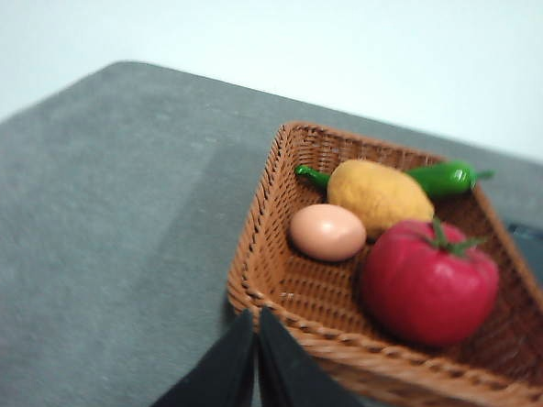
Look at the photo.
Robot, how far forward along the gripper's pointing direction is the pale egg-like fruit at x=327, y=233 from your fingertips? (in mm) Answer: 179
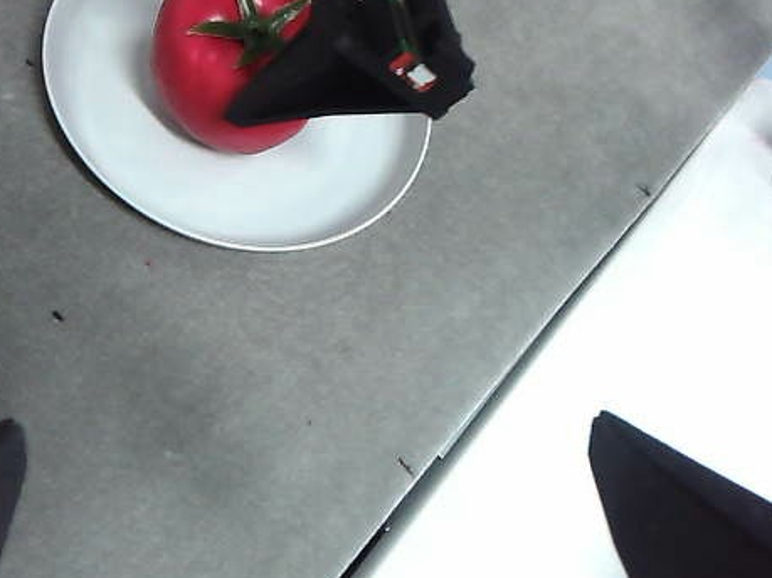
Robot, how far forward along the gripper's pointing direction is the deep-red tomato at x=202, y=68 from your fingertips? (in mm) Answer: 222
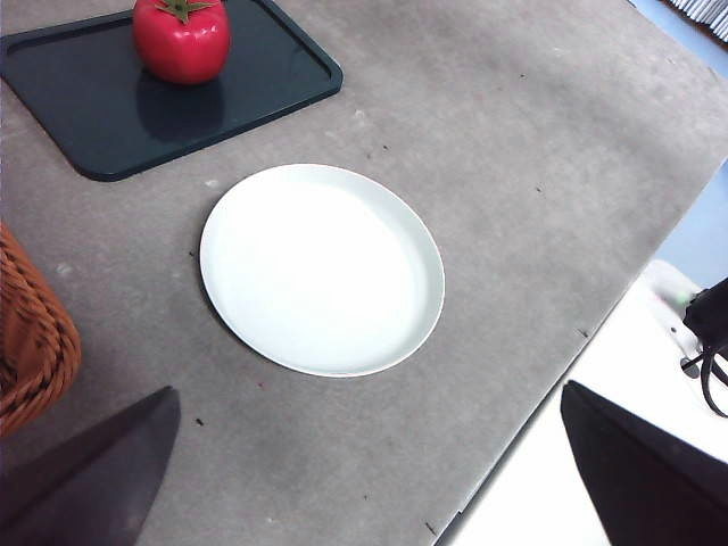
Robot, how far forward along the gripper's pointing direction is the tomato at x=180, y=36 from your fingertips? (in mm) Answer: 348
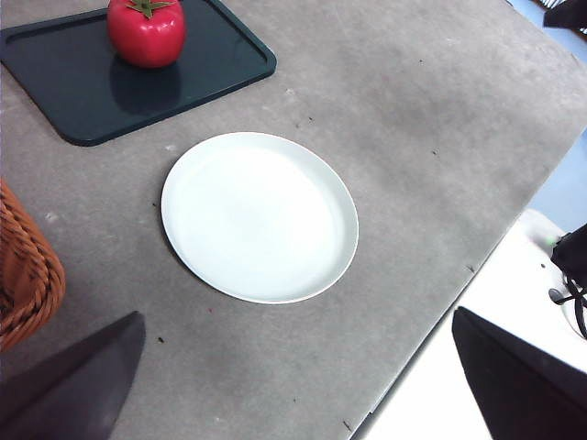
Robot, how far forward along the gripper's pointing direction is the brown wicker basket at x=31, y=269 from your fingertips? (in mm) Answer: 130
